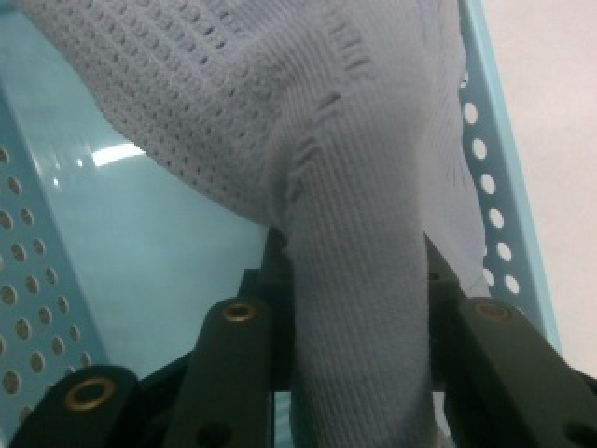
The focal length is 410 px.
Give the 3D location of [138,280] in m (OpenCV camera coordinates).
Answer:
(-0.085, 0.030, 0.216)

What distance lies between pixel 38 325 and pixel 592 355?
32.5 cm

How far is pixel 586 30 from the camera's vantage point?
0.241 meters

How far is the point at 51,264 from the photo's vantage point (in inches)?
7.63

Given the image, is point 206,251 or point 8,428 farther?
point 206,251

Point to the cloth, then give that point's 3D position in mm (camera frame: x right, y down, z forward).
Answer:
(355, 232), at (10, 2, 75)

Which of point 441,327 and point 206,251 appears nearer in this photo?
point 441,327

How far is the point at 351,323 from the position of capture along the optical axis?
75 mm

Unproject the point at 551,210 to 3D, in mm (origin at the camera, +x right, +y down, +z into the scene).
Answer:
(158, -9, 250)

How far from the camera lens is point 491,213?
0.167m

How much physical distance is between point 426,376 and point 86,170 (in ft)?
0.642

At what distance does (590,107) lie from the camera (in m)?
0.247

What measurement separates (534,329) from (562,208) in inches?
8.86

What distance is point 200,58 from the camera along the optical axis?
0.089m

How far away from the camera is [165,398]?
0.222ft

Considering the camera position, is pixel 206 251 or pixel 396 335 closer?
pixel 396 335

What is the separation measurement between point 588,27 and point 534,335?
261 millimetres

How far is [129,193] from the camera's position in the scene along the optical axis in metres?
0.212
